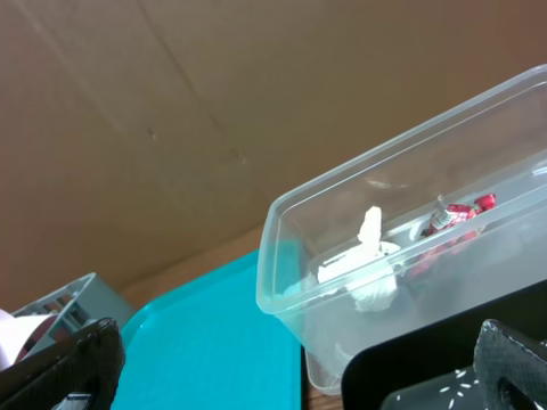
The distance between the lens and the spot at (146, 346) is 53cm.
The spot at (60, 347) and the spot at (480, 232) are 22cm apart.
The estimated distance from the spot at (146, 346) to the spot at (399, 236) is 38cm.
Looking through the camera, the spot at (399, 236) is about 40cm away.
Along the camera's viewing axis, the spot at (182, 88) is 57cm out.
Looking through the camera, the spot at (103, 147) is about 63cm away.
